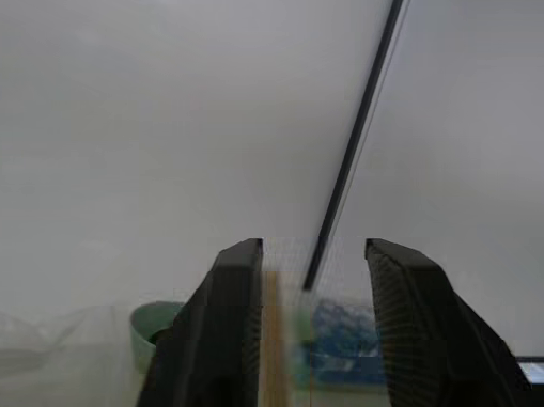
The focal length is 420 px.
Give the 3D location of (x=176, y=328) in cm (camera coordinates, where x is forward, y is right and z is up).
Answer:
(6.9, -1.6, -2.1)

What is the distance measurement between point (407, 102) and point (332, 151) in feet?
0.605

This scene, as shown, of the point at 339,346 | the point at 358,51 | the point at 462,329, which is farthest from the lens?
the point at 358,51

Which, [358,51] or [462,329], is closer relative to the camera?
[462,329]

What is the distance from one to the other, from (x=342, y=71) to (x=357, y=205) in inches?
10.68

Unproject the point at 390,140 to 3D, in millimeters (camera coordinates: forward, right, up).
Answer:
(868, 241, 128)

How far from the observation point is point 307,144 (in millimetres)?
817

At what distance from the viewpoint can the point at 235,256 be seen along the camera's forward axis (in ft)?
0.276

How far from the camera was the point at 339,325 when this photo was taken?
24.14 inches

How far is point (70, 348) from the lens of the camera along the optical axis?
43.4 centimetres

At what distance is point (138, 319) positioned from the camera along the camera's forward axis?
21.61 inches

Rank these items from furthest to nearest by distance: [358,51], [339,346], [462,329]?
[358,51] > [339,346] > [462,329]

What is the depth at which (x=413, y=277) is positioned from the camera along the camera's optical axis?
7.5 cm

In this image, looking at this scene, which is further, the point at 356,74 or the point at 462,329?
the point at 356,74

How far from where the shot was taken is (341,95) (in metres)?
0.808

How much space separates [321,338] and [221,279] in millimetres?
533

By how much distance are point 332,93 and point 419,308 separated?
2.532 feet

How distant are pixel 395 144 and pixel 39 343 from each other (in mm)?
714

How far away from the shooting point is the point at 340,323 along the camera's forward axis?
2.040 feet

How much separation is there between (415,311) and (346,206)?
0.821 m

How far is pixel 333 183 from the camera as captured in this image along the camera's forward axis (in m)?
0.857

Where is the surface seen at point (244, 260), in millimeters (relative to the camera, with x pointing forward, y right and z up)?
(82, -5, -11)
